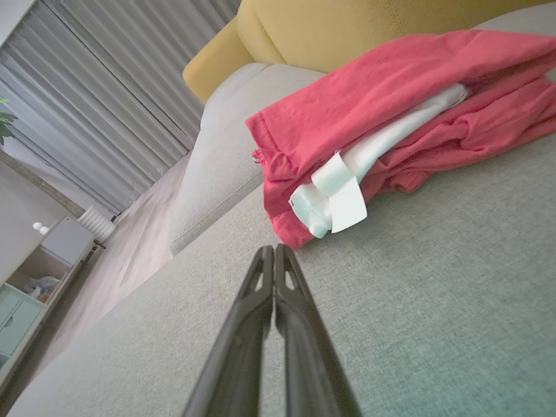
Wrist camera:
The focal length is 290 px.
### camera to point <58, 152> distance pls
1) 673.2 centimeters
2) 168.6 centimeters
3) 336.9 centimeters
3

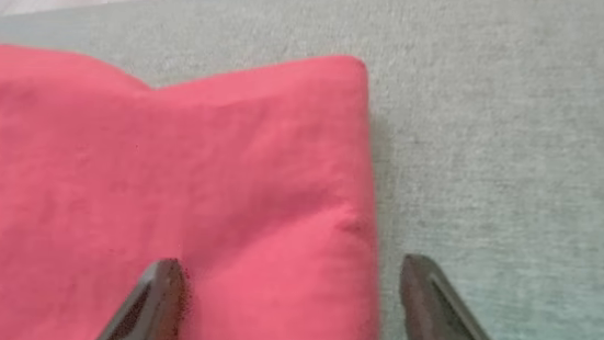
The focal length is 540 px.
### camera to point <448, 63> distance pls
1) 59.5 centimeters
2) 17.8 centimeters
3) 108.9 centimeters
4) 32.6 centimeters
2

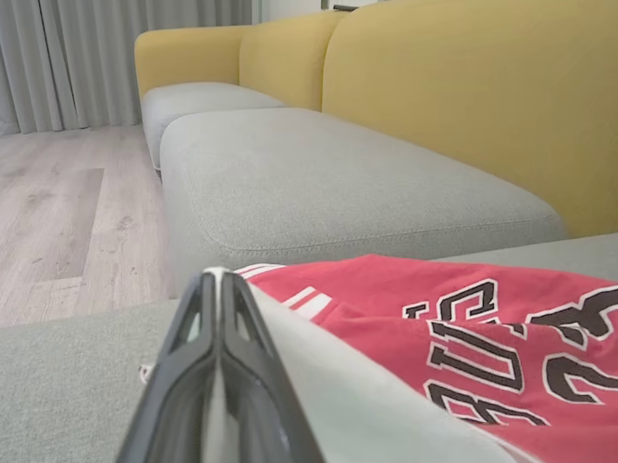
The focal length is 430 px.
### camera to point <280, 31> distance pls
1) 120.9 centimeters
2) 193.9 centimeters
2

